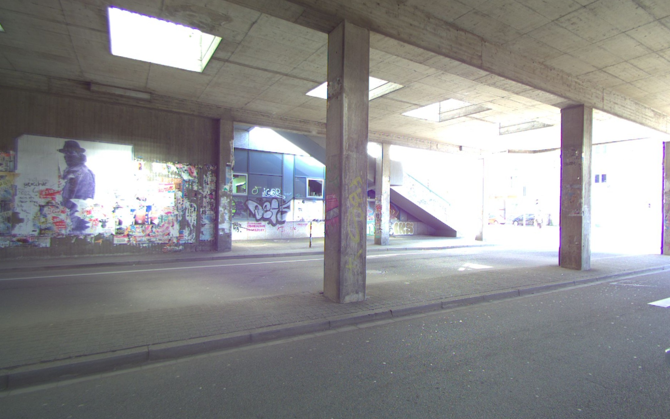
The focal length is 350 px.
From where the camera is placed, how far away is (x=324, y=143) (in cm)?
556

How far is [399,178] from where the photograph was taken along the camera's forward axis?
56.3 feet

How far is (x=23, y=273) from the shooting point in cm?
799

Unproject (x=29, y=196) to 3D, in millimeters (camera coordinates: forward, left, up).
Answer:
(9892, 8436, 351)

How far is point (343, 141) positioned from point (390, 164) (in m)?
12.0

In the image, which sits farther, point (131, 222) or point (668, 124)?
point (668, 124)

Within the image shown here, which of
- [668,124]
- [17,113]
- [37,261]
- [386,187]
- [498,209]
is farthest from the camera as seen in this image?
[498,209]

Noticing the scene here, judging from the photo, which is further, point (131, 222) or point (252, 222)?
point (252, 222)

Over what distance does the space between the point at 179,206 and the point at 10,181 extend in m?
4.22

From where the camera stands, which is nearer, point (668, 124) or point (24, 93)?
point (24, 93)

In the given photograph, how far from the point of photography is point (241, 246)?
13.0 metres

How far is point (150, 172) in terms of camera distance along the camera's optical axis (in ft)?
37.4

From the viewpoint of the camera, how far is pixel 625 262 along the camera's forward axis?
9745 millimetres

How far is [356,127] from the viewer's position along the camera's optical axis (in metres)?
5.35

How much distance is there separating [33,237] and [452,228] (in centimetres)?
1907

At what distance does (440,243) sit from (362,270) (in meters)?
8.94

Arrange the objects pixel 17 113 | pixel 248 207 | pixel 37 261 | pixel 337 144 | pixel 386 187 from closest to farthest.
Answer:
pixel 337 144 < pixel 37 261 < pixel 17 113 < pixel 248 207 < pixel 386 187

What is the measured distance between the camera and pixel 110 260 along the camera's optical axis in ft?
32.1

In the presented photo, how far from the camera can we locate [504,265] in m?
8.86

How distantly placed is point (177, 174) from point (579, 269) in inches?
468

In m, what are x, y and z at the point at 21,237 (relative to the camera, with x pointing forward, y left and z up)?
(9.82, 8.60, -0.74)

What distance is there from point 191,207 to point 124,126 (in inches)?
121

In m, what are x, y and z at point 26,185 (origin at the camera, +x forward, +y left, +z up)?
(9.87, 8.50, 0.64)
